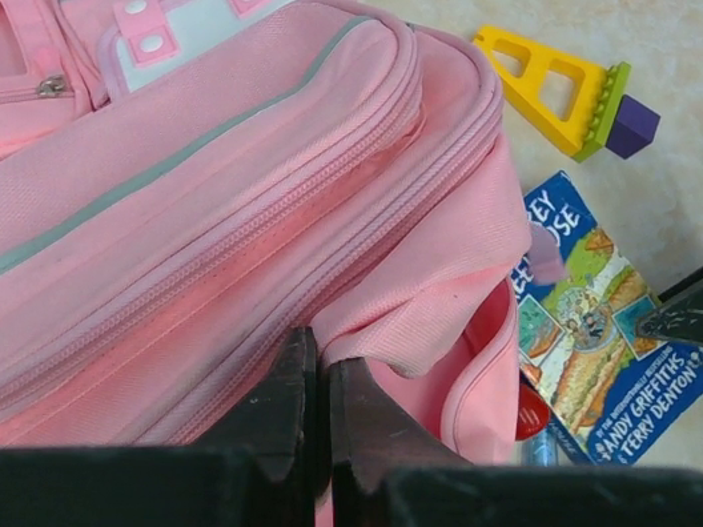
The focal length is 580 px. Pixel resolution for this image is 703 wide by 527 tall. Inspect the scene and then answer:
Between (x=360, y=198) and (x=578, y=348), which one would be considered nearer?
(x=360, y=198)

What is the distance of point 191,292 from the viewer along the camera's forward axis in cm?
14.4

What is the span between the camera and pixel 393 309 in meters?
0.131

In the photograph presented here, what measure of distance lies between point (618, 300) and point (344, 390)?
1.296 feet

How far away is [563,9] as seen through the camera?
565 millimetres

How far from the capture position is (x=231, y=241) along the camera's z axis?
5.61 inches

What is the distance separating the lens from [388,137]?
152 mm

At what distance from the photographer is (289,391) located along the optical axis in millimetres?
101

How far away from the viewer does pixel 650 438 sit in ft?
1.368

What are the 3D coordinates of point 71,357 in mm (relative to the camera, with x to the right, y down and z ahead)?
(-69, 23, 137)

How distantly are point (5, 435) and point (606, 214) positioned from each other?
0.482m

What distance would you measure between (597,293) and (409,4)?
0.293m

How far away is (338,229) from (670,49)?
590 mm

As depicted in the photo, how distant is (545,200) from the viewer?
0.445 metres

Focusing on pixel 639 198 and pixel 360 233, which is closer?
pixel 360 233

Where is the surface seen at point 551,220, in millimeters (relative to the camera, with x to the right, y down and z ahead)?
(151, -32, 442)

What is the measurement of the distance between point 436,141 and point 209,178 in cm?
6.1

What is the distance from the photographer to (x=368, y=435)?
3.19 inches

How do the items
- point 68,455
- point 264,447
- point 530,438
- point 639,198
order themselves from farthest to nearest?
point 639,198
point 530,438
point 264,447
point 68,455

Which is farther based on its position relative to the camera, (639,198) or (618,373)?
(639,198)

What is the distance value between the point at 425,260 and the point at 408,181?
0.073 ft

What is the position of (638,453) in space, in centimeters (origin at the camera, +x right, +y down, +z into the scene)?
(20.1, 13.3, 40.9)

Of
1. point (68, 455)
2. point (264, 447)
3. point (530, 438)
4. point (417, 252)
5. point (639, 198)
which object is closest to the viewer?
point (68, 455)
